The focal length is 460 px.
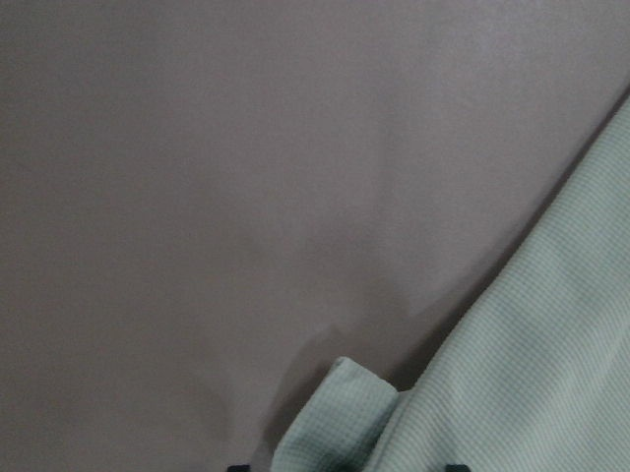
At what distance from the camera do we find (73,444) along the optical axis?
159 mm

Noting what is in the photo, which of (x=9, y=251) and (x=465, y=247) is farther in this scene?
(x=465, y=247)

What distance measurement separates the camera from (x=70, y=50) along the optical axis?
0.152 metres

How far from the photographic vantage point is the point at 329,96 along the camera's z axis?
0.164 metres

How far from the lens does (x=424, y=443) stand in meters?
0.161

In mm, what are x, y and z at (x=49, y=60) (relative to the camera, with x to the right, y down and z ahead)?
(-88, -59, 151)

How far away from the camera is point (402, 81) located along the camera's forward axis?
16.8 centimetres

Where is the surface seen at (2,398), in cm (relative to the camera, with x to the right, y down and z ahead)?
(-10.7, 5.5, 15.5)

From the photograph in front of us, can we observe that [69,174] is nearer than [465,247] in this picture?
Yes

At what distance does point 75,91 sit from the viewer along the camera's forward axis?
0.153 m

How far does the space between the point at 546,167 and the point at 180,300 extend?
146mm

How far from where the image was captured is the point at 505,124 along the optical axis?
0.173 meters

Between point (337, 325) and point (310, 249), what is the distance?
3.0 cm

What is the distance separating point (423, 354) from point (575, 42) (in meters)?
0.133

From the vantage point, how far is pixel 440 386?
6.45 inches

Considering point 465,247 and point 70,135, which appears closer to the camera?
point 70,135

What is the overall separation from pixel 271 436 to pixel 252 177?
0.311 ft

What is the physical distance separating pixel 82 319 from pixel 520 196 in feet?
0.545

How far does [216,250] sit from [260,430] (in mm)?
68

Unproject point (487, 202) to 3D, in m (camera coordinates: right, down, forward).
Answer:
(0.066, -0.014, 0.175)

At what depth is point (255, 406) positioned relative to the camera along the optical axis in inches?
6.58
